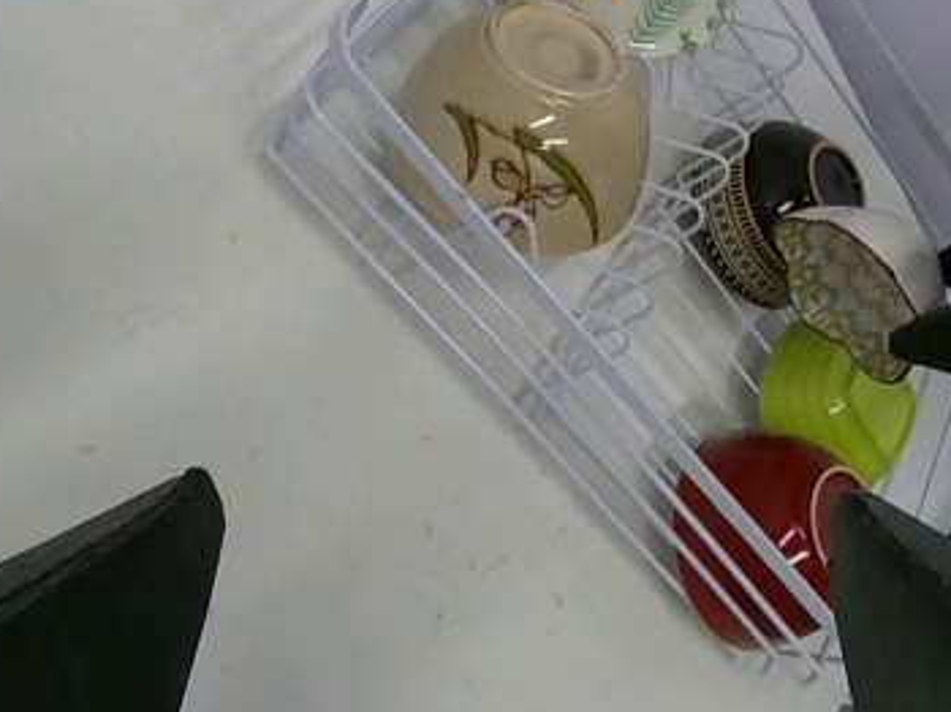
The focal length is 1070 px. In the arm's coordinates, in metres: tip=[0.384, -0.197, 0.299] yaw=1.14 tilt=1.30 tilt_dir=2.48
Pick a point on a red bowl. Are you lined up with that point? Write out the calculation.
Red bowl: pixel (781, 482)
Spot straight below the gripper: (22, 641)
Offset right in the picture ≈ 0.309 m
Offset up in the picture ≈ 0.092 m
Picture right, in the arm's axes = (cos(yaw), sin(yaw)) = (cos(1.14), sin(1.14)) = (0.418, 0.909)
Picture up, in the arm's axes = (-sin(yaw), cos(yaw)) = (-0.909, 0.418)
Move = offset right × picture right + offset up × picture up = 0.309 × (0.418, 0.909) + 0.092 × (-0.909, 0.418) = (0.046, 0.319) m
Goal = tip + move = (0.384, -0.197) + (0.046, 0.319) = (0.430, 0.122) m
Distance to move = √(0.046² + 0.319²) = 0.322 m
Lined up (within 0.02 m)? 0.322 ≥ 0.02, so no
